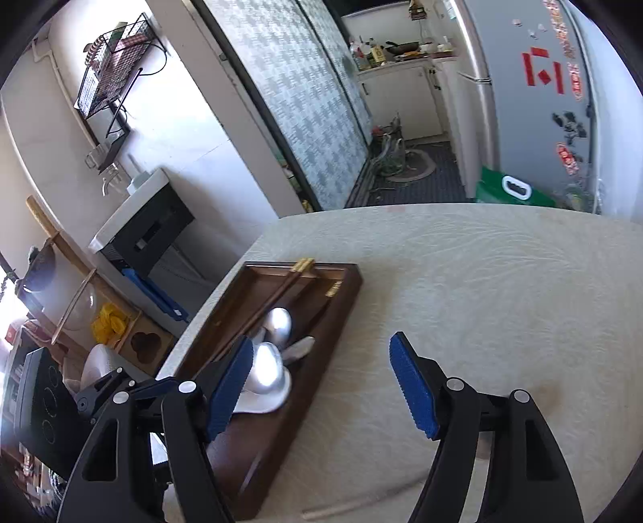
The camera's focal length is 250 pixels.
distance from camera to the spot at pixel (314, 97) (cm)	98.2
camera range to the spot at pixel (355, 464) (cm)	14.5
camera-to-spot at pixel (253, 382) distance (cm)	19.9
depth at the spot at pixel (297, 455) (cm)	16.5
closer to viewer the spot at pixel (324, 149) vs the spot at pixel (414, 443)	spot at pixel (414, 443)
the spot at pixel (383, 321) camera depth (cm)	22.6
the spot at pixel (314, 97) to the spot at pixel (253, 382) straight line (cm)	122.5
